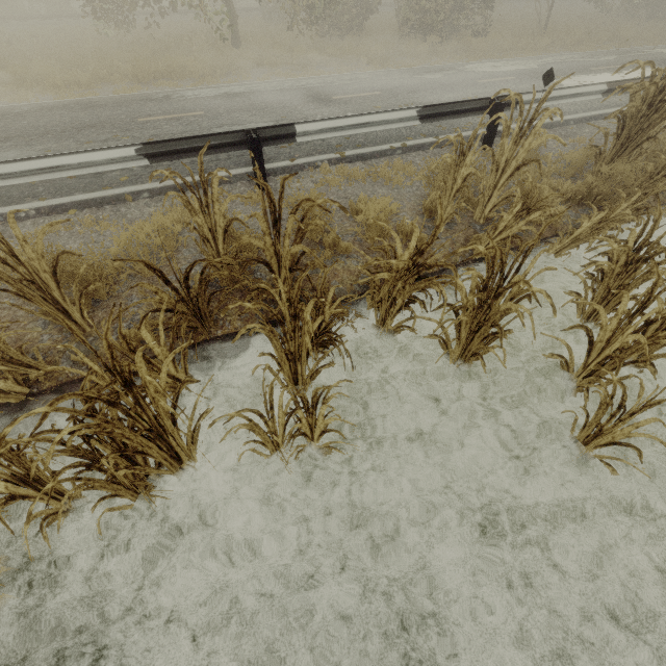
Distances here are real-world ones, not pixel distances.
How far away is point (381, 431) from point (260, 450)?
1.25m

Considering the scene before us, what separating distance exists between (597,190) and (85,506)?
26.6 ft

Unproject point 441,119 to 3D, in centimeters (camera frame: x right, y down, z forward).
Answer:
(218, -429, 669)

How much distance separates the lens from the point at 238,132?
551 centimetres

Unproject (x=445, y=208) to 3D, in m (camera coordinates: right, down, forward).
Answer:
(1.61, -1.78, 4.76)

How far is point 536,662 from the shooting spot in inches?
91.6

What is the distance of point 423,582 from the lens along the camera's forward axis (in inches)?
103

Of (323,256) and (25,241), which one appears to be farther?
(323,256)

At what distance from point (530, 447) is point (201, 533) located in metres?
3.21

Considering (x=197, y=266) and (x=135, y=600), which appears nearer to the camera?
(x=135, y=600)

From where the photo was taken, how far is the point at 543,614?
8.21 ft

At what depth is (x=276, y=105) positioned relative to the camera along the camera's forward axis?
29.0 feet

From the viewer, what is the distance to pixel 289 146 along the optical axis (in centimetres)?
702

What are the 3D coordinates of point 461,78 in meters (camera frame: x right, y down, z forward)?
(4.27, -8.45, 11.06)

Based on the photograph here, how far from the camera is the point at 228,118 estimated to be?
812 centimetres

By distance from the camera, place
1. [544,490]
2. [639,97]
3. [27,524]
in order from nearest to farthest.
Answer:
[27,524], [544,490], [639,97]

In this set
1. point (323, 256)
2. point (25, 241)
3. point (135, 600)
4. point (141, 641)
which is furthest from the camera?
point (323, 256)

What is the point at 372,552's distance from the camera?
9.04 feet

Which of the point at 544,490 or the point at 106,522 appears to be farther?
the point at 544,490

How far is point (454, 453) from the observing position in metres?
3.33

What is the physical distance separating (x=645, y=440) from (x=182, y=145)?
7174 mm

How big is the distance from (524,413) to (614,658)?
192 cm

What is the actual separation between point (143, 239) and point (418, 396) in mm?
3767
